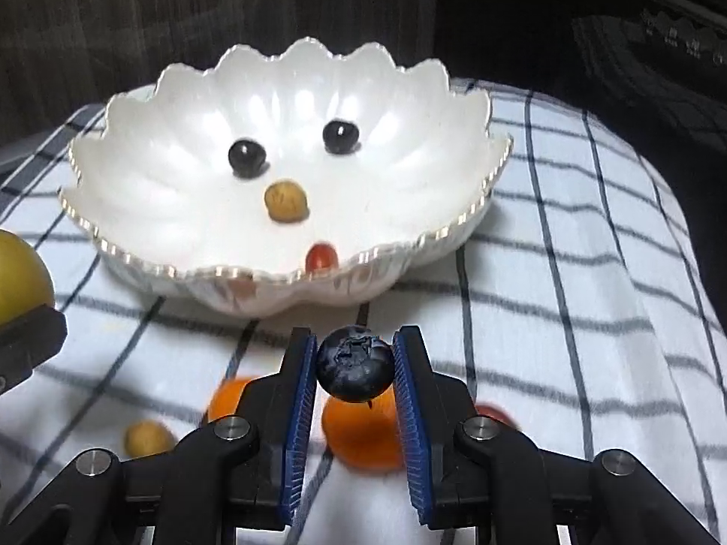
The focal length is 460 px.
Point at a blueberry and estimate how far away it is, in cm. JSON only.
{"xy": [354, 362], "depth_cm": 10.9}
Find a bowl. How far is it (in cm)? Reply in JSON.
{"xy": [167, 164], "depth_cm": 34.0}
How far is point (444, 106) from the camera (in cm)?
33.7
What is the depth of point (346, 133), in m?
0.355
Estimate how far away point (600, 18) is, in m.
0.436
